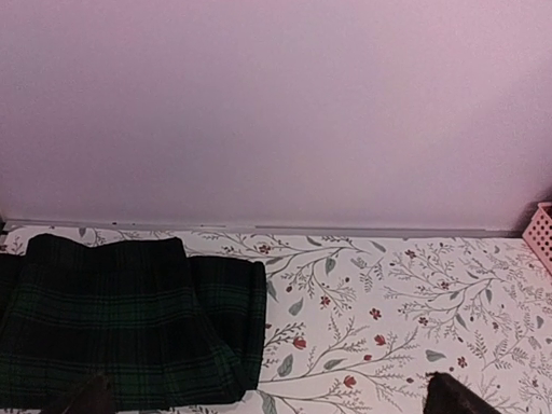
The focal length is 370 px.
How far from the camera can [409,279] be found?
517mm

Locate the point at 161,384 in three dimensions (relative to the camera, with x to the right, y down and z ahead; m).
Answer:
(-0.104, 0.161, 0.296)

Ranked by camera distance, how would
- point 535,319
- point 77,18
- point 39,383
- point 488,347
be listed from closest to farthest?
point 39,383 < point 77,18 < point 488,347 < point 535,319

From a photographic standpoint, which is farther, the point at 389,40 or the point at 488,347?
the point at 488,347

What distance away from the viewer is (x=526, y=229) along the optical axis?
2.160 ft

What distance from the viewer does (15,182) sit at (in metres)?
0.416

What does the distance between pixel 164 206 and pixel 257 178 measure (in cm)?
13.4

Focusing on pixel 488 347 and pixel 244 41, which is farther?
pixel 488 347

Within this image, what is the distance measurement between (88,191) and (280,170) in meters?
0.262

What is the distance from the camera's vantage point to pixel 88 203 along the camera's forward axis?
18.31 inches

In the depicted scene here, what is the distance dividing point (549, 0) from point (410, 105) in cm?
27.0

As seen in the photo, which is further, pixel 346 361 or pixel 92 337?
pixel 346 361

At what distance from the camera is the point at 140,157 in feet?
1.425

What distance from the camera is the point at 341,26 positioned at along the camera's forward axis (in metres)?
0.365

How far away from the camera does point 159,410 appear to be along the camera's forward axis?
1.030ft

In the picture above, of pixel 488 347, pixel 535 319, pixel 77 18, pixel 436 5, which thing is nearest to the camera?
pixel 77 18

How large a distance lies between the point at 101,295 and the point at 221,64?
0.276 m

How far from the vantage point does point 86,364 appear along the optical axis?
282 millimetres

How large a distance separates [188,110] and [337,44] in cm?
18.6

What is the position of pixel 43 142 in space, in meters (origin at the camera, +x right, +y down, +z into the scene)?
(-0.287, -0.081, 0.389)

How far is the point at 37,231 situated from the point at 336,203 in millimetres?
437

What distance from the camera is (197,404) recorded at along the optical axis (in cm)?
32.0

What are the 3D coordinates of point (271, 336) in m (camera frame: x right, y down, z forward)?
(-0.005, 0.150, 0.406)
